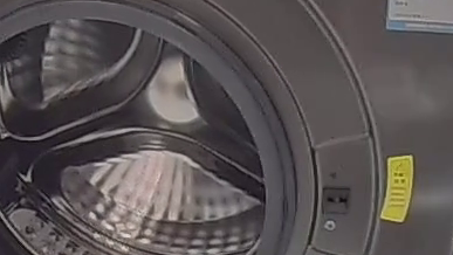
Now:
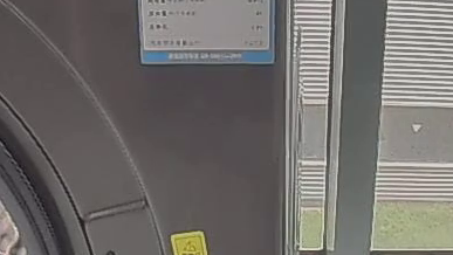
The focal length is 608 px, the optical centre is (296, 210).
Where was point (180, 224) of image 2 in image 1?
[395, 149]
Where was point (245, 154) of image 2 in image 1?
[449, 99]
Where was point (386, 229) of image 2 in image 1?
hidden
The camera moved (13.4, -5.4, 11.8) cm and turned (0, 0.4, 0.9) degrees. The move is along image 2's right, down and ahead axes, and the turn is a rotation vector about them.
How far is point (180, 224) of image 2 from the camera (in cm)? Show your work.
Match in image 1: (395, 149)
Lens distortion: small
With the camera's turn undone = (395, 149) rotated by (0, -0.4, -0.9) degrees = (390, 148)
Disparity in x = 390 - 180 = 210 px
Pixels from centre = 390 - 296 = 94 px
Depth = (focal length * move right - pixels from centre * move ahead) / disparity = (608 * 13.4 - 94 * 11.8) / 210 = (8147.2 - 1109.2) / 210 = 7038 / 210 = 33.5 cm
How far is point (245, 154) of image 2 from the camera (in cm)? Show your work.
Match in image 1: (449, 99)
Lens distortion: small
With the camera's turn undone = (449, 99) rotated by (0, -0.4, -0.9) degrees = (443, 97)
Disparity in x = 443 - 245 = 198 px
Pixels from centre = 443 - 296 = 147 px
Depth = (focal length * move right - pixels from centre * move ahead) / disparity = (608 * 13.4 - 147 * 11.8) / 198 = (8147.2 - 1734.6) / 198 = 6412.6 / 198 = 32.4 cm
